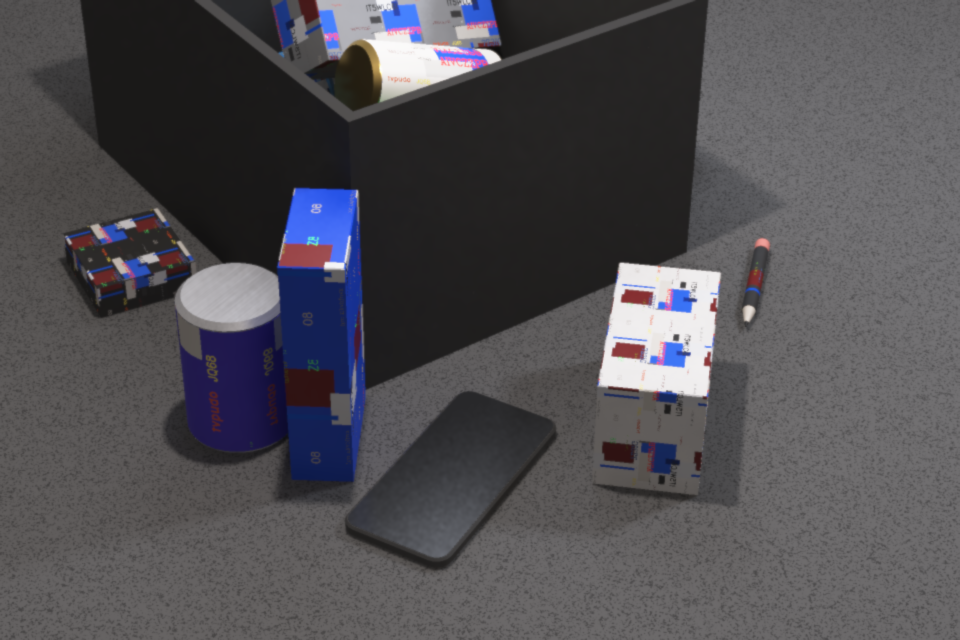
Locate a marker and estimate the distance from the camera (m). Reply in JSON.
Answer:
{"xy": [755, 280], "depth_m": 1.456}

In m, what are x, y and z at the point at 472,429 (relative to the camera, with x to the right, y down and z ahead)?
(-0.005, 0.074, 1.320)

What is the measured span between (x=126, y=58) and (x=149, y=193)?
0.385ft

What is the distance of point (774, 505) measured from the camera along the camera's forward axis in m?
1.274

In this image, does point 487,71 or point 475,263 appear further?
point 475,263

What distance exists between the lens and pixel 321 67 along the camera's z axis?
148.6 cm

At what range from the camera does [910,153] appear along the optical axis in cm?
162.2

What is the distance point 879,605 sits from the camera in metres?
1.201

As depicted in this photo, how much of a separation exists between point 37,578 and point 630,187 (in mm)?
510

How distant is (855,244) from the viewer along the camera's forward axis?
4.970 ft

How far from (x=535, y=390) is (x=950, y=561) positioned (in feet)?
1.014

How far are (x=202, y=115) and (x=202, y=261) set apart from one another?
0.126 meters

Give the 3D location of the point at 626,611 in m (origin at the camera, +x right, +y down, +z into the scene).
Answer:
(0.090, 0.179, 1.196)

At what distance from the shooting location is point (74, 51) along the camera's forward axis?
1.751 meters

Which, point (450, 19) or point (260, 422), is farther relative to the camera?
point (450, 19)

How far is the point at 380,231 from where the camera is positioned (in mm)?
1297

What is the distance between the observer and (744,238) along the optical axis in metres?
1.520

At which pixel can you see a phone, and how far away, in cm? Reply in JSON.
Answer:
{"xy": [450, 479], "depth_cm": 127.9}

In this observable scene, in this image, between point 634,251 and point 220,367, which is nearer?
point 220,367
